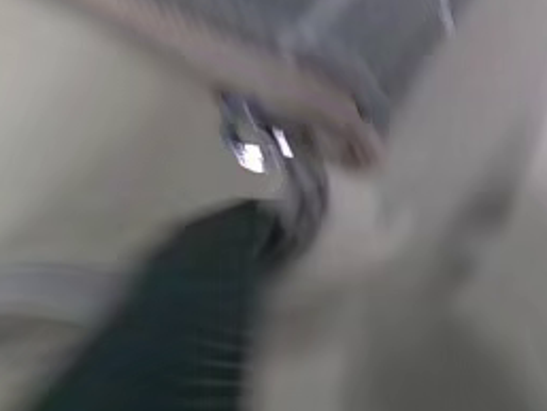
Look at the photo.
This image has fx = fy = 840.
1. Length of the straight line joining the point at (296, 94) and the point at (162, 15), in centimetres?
1.9 centimetres
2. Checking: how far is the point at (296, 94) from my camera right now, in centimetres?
9.0 centimetres
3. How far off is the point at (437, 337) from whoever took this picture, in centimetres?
11.8 centimetres
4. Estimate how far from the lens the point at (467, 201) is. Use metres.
0.128 metres
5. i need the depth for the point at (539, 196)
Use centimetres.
12.6 centimetres
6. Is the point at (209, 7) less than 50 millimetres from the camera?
No
